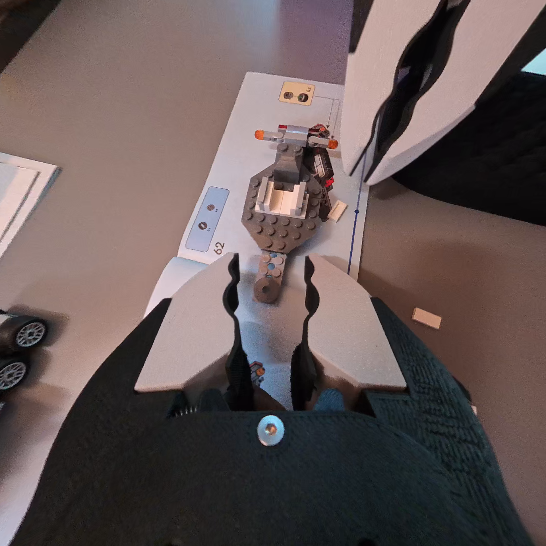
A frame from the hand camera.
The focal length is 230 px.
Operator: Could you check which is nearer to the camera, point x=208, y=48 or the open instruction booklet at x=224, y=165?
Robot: the open instruction booklet at x=224, y=165
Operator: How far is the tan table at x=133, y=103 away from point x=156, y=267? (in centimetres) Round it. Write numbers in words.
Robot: sixteen centimetres
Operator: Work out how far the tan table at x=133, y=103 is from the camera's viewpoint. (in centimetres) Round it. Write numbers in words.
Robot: twenty-one centimetres
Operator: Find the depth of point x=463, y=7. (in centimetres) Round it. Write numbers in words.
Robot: nine centimetres
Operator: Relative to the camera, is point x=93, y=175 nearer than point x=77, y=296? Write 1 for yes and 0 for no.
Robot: 0
